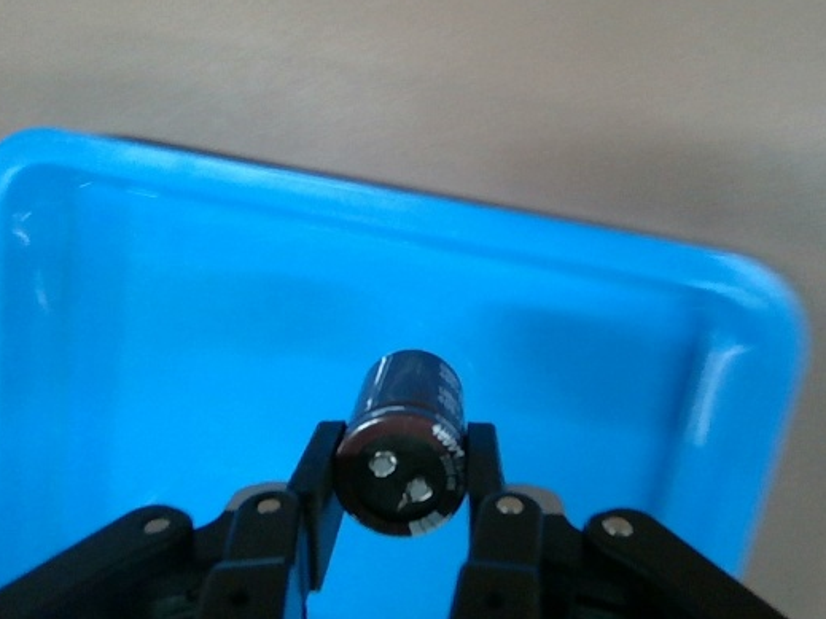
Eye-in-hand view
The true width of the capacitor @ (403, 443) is 1.1 in.
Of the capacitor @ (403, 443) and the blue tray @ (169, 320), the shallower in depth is the capacitor.
